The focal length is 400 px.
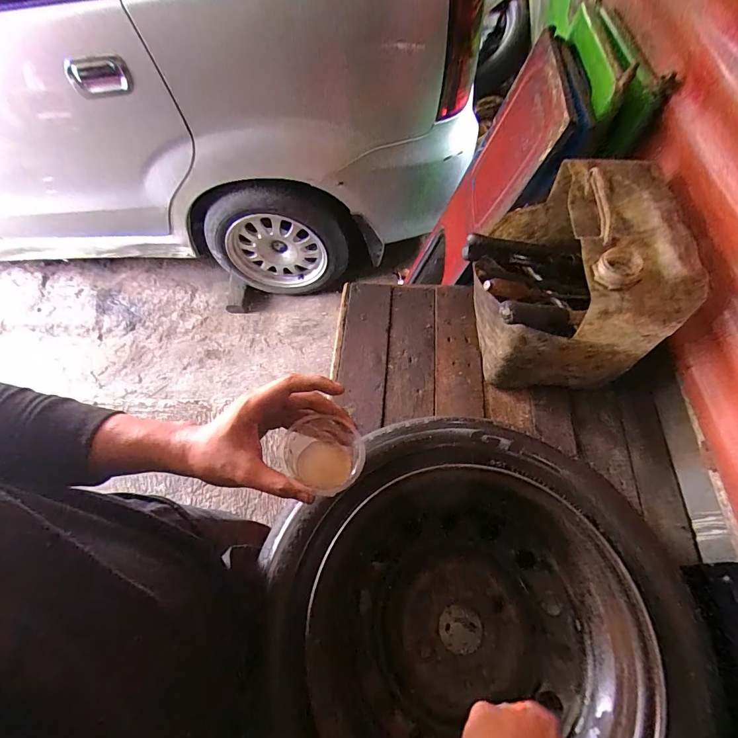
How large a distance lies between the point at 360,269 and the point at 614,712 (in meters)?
1.505

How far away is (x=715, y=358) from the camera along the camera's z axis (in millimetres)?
568

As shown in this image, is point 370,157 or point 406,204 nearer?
point 370,157

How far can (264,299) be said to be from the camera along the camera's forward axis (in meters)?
1.820

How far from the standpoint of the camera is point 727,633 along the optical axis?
449 millimetres

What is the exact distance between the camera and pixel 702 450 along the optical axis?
62.7 centimetres

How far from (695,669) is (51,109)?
240.7 centimetres

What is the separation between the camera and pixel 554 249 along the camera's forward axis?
753 mm

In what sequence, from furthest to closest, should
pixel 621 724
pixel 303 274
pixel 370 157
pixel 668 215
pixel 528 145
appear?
1. pixel 303 274
2. pixel 370 157
3. pixel 528 145
4. pixel 668 215
5. pixel 621 724

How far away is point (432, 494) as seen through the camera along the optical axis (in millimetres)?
557

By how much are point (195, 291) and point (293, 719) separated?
5.665 ft

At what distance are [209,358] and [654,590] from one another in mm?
1613

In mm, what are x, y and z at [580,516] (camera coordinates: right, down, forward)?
(273, 190, 515)

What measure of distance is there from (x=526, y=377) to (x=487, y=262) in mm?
226

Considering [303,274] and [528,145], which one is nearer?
[528,145]

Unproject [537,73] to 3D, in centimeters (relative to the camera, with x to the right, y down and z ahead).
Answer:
(35.1, -61.8, 83.5)

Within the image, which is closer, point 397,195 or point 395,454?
point 395,454

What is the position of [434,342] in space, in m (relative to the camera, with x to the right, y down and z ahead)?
(0.138, -0.056, 0.840)

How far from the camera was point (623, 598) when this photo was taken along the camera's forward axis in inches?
18.67

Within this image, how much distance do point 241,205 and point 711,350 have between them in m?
1.391

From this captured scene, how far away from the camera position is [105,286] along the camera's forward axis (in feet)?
6.078

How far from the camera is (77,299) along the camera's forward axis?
70.47 inches

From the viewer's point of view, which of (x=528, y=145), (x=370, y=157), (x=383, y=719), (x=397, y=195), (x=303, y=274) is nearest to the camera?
(x=383, y=719)
